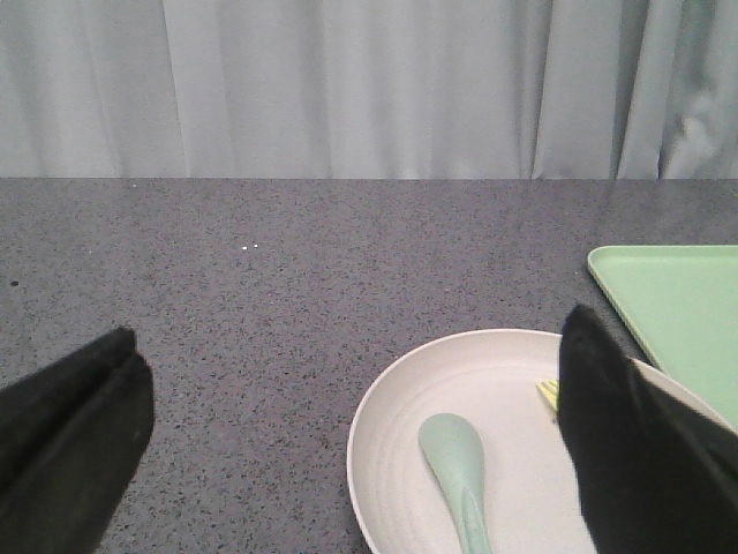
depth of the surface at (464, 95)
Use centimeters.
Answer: 68.5 centimeters
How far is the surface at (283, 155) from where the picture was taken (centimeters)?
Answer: 71.9 centimeters
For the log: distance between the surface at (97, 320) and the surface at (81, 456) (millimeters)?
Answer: 433 millimeters
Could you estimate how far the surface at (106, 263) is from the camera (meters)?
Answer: 0.543 meters
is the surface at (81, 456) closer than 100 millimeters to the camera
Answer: yes
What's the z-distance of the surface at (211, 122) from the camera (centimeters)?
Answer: 69.4 centimeters
